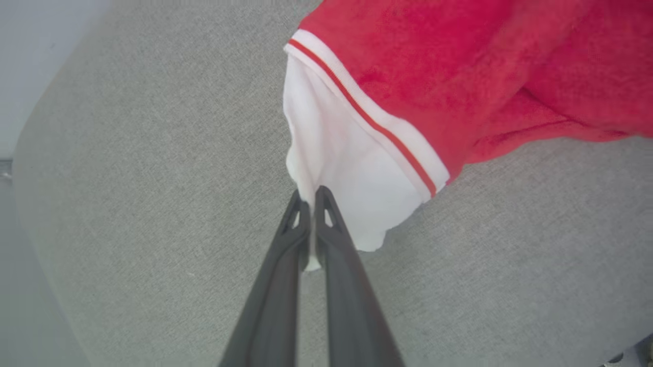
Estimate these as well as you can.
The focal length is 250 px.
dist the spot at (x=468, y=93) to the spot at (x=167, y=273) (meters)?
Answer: ~0.251 m
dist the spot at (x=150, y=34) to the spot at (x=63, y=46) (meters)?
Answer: ~0.129 m
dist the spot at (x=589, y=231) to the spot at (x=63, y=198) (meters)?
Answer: ~0.416 m
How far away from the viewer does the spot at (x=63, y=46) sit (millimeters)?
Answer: ~241 mm
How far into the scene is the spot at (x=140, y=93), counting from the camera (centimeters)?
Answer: ~20.4 cm
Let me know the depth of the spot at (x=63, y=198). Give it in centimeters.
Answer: ~22.2 cm
